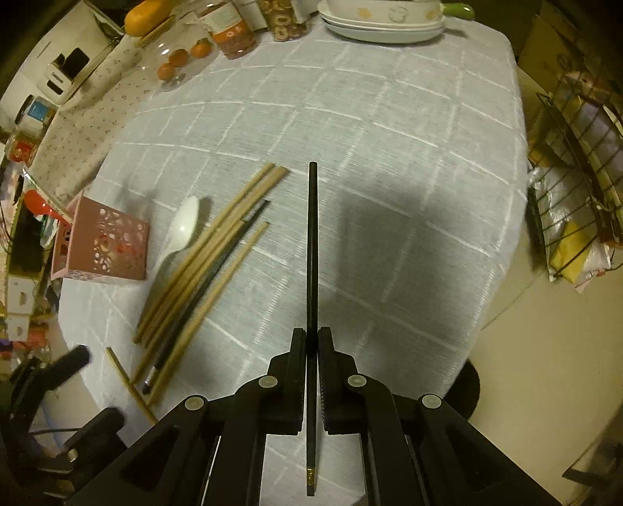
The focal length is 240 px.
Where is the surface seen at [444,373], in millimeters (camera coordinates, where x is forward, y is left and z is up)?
(141, -93, -71)

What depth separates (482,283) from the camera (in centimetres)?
14.2

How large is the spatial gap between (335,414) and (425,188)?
0.164m

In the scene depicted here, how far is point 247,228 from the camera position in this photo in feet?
0.622

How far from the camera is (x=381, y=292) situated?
160 mm

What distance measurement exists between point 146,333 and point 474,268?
307 mm

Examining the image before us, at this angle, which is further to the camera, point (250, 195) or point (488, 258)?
point (250, 195)

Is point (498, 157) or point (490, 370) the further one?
point (490, 370)

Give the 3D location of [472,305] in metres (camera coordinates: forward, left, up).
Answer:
(0.142, -0.114, -0.022)

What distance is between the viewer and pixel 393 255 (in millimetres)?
161

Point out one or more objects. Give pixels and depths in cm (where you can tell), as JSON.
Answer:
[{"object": "wooden chopsticks", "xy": [210, 253], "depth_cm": 19.3}, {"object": "pink holder", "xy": [103, 245]}, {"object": "red spoon", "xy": [37, 202]}, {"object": "table", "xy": [389, 155], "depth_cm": 17.0}]

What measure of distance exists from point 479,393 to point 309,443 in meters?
0.370

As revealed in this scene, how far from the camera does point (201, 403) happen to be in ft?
0.210

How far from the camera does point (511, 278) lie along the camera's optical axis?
0.350 meters

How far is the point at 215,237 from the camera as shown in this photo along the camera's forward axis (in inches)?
7.65

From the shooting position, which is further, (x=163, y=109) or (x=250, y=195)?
(x=163, y=109)

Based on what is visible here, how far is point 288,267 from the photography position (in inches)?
7.01

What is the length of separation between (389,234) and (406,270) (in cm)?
2.8
